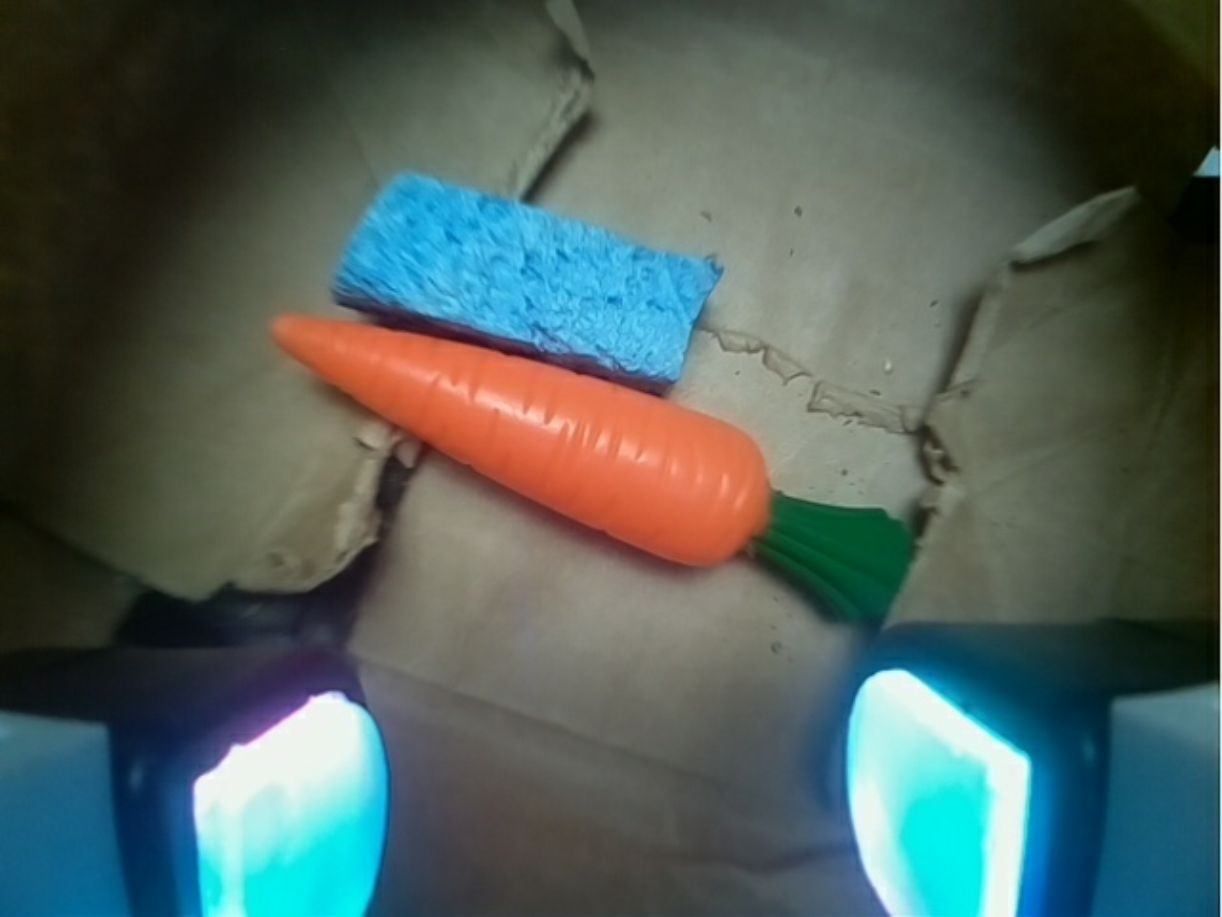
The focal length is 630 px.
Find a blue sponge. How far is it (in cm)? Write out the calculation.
Pixel: (506, 276)
Edge pixels: (353, 234), (692, 328)
Apparent size = √((692 − 353)² + (328 − 234)²) = 352 px
True size ≈ 6.4 cm
Distance = focal length × true size ÷ apparent size = 630 × 6.4 ÷ 352 = 11.5 cm
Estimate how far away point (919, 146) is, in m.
0.14
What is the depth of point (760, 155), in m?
0.14
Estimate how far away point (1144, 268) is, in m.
0.13
